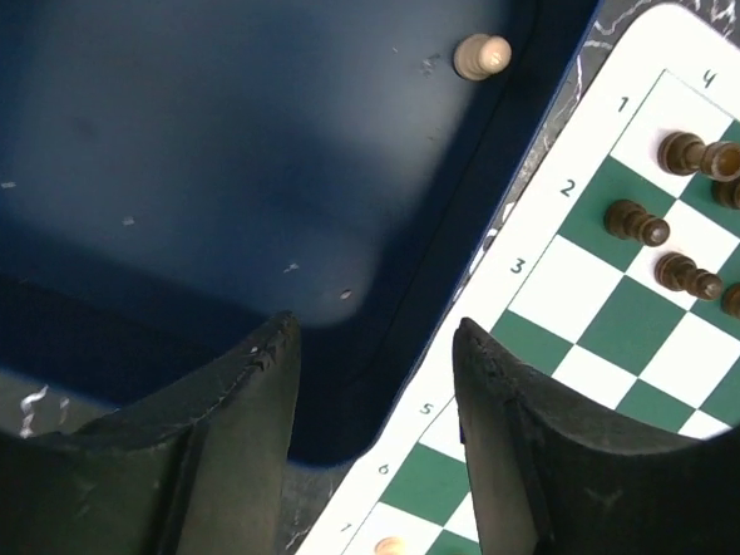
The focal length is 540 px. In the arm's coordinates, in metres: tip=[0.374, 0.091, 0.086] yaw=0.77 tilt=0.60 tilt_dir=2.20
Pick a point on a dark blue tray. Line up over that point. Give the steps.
Dark blue tray: at (187, 148)
Spot straight below the gripper: (360, 256)
Offset right in the image ≈ -0.063 m
Offset up in the image ≈ 0.043 m
Image right, in the arm's axes = (cos(yaw), sin(yaw)) = (cos(0.77), sin(0.77)) = (0.718, 0.696)
Image up, in the arm's axes = (-sin(yaw), cos(yaw)) = (-0.696, 0.718)
Move = offset right × image right + offset up × image up = -0.063 × (0.718, 0.696) + 0.043 × (-0.696, 0.718) = (-0.075, -0.013) m
Target = tip + move = (0.374, 0.091) + (-0.075, -0.013) = (0.299, 0.078) m
Length of the move = √((-0.075)² + (-0.013)²) = 0.076 m
Lined up to begin with (within 0.02 m)? 0.076 ≥ 0.02, so no
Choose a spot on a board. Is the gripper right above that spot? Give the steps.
Board: at (682, 366)
Spot straight below the gripper: (360, 256)
Offset right in the image ≈ 0.146 m
Offset up in the image ≈ -0.055 m
Image right, in the arm's axes = (cos(yaw), sin(yaw)) = (cos(0.77), sin(0.77)) = (0.718, 0.696)
Image up, in the arm's axes = (-sin(yaw), cos(yaw)) = (-0.696, 0.718)
Move = offset right × image right + offset up × image up = 0.146 × (0.718, 0.696) + (-0.055) × (-0.696, 0.718) = (0.143, 0.062) m
Target = tip + move = (0.374, 0.091) + (0.143, 0.062) = (0.517, 0.153) m
Length of the move = √(0.143² + 0.062²) = 0.156 m
Lined up (within 0.02 m)? 0.156 ≥ 0.02, so no
